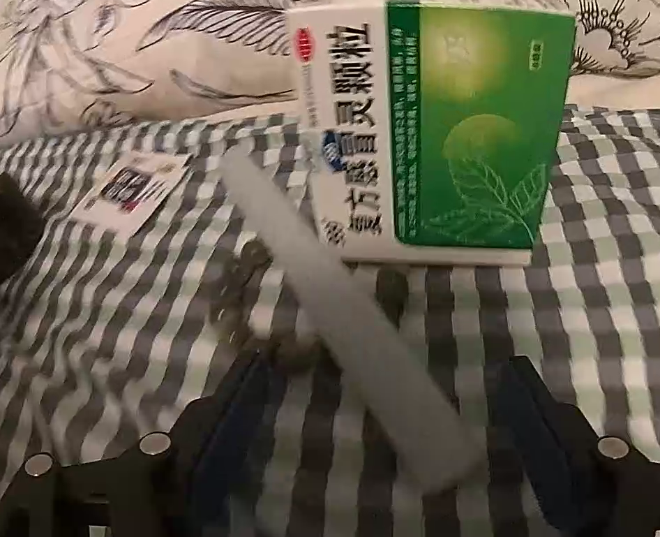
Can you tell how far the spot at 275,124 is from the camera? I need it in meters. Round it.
0.24
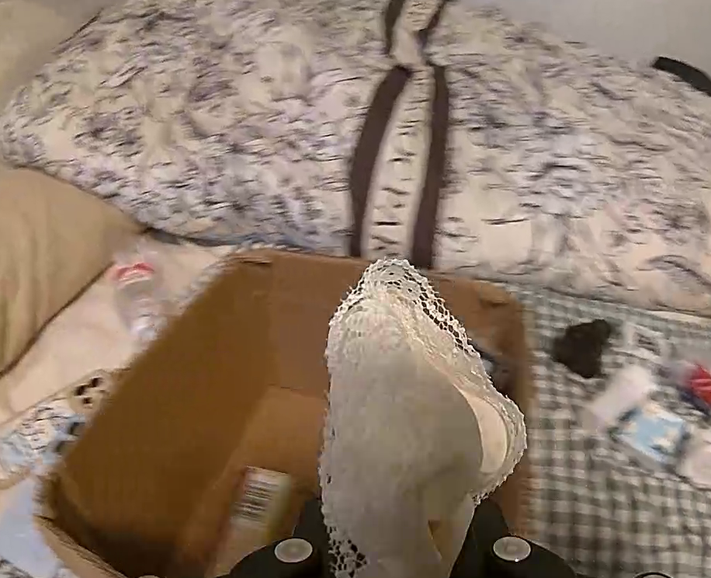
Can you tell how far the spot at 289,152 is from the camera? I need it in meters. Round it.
0.62
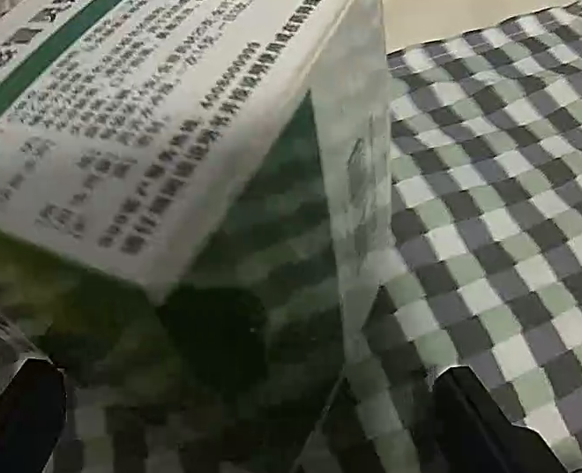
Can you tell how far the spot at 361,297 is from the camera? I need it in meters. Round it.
0.13
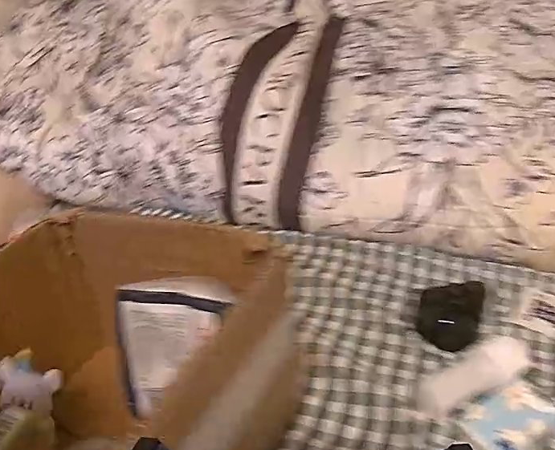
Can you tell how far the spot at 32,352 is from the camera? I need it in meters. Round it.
0.38
